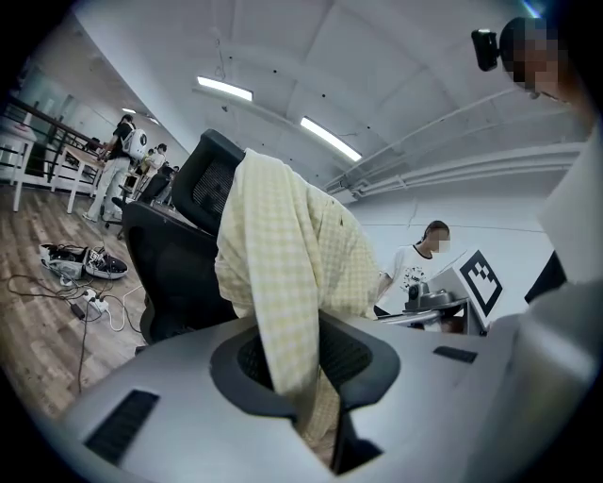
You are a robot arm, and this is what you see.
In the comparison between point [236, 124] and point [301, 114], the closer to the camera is point [301, 114].
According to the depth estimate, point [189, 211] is 0.20 metres from the camera.
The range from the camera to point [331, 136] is 2.02 metres.
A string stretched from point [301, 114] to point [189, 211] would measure 3.68 metres.
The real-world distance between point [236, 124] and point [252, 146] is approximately 1.03 metres.
